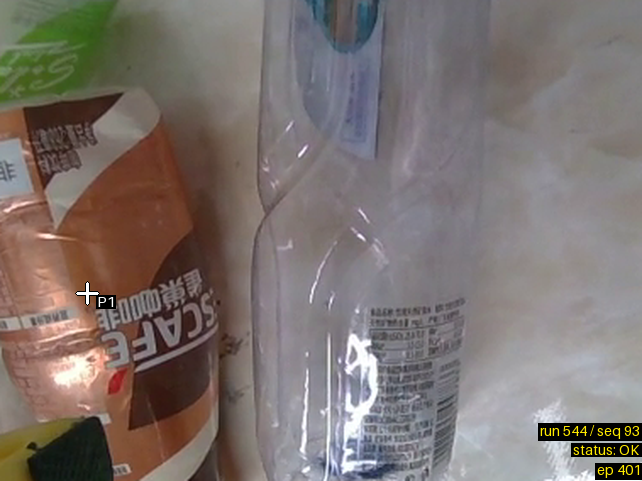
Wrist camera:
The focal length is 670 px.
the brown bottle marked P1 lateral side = left
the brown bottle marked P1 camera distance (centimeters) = 16.9
